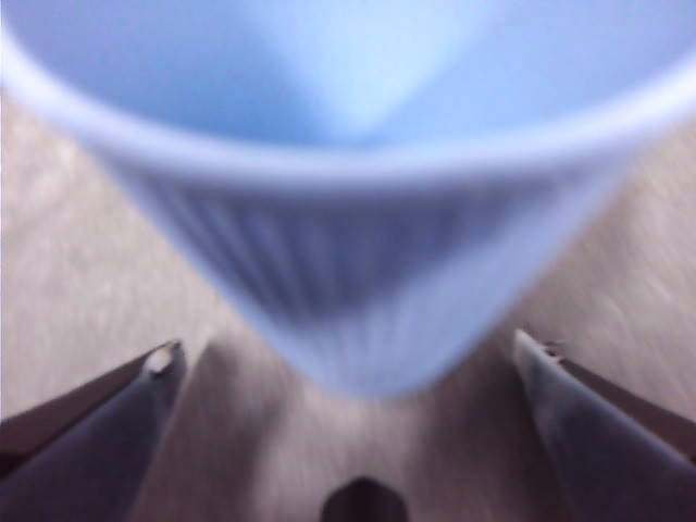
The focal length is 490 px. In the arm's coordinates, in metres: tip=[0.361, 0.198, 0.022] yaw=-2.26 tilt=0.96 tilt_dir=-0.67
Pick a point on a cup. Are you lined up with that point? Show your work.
Cup: at (348, 240)
Spot straight below the gripper: (360, 377)
Gap right in the image ≈ -0.001 m
Gap up in the image ≈ -0.008 m (as if seen from straight overhead; perspective puts the point's pixel above the landing spot)
Image right, in the arm's axes = (cos(yaw), sin(yaw)) = (cos(-2.26), sin(-2.26)) = (-0.636, -0.772)
Image up, in the arm's axes = (-sin(yaw), cos(yaw)) = (0.772, -0.636)
Move = gap right × image right + gap up × image up = -0.001 × (-0.636, -0.772) + (-0.008) × (0.772, -0.636) = (-0.006, 0.006) m
Target = tip + move = (0.361, 0.198) + (-0.006, 0.006) = (0.355, 0.204) m
Length of the move = √((-0.006)² + 0.006²) = 0.008 m
Lined up (within 0.02 m)? 0.008 < 0.02, so yes
